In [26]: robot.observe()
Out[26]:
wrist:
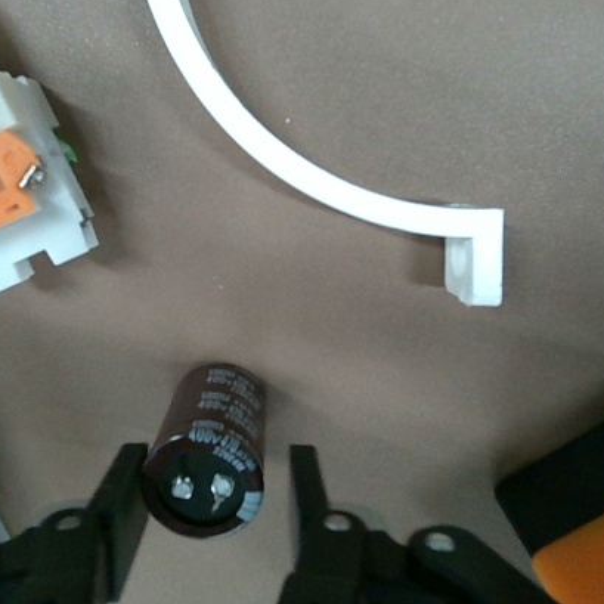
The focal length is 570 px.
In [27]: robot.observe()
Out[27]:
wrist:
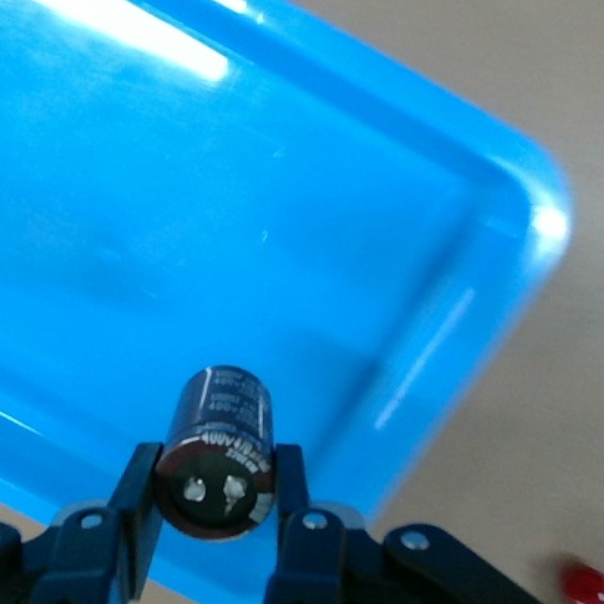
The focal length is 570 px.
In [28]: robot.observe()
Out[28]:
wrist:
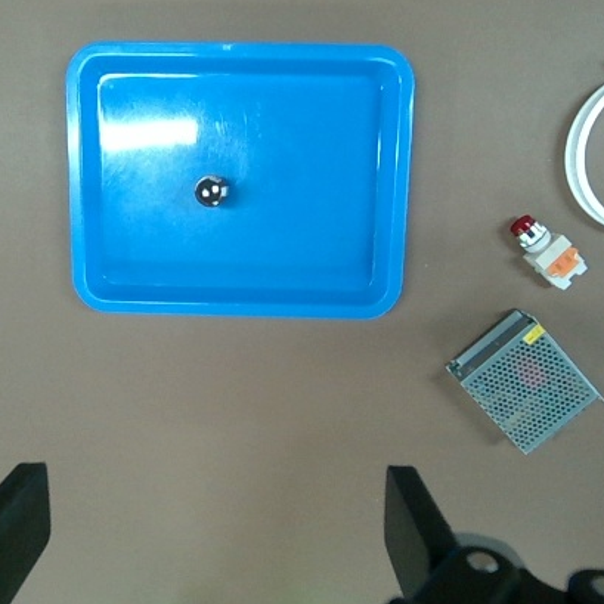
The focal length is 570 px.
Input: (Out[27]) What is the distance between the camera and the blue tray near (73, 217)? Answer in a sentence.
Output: The distance between the camera and the blue tray near (73, 217) comes out to 27.2 centimetres.
